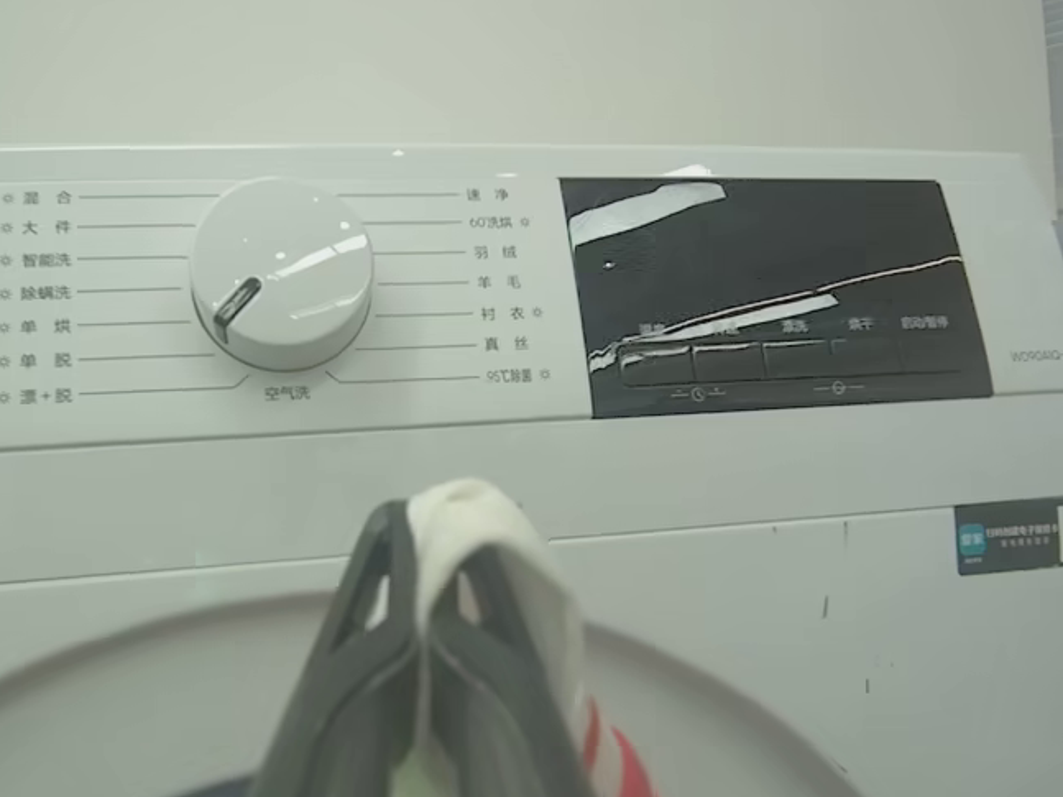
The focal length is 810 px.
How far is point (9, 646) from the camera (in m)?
0.24
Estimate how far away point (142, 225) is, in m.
0.25
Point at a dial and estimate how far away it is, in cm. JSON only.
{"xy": [280, 273], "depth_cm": 23.8}
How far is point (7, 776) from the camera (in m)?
0.25
